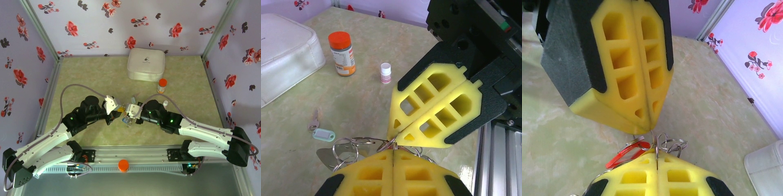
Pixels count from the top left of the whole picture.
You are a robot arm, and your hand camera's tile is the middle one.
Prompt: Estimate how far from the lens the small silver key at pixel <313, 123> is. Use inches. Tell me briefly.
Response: The small silver key at pixel <313, 123> sits about 13.9 inches away.

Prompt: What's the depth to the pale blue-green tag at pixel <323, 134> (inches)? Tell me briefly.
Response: It's about 13.1 inches away.

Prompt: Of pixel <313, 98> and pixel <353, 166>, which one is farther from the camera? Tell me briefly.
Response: It's pixel <313, 98>.

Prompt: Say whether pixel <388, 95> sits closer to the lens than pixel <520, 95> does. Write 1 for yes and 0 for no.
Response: 0

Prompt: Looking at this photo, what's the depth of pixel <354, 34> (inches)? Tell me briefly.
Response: Its depth is about 23.6 inches.

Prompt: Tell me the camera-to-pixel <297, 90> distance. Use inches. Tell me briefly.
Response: 16.3 inches.

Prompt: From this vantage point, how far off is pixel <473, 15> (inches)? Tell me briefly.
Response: Roughly 3.3 inches.

